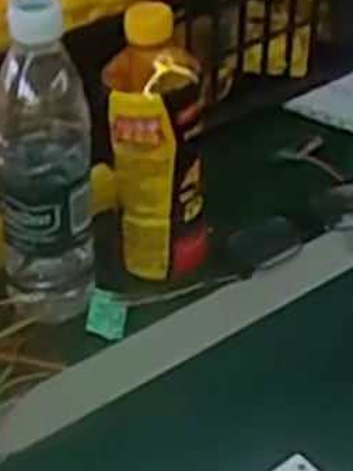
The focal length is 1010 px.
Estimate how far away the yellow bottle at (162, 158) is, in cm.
69.1
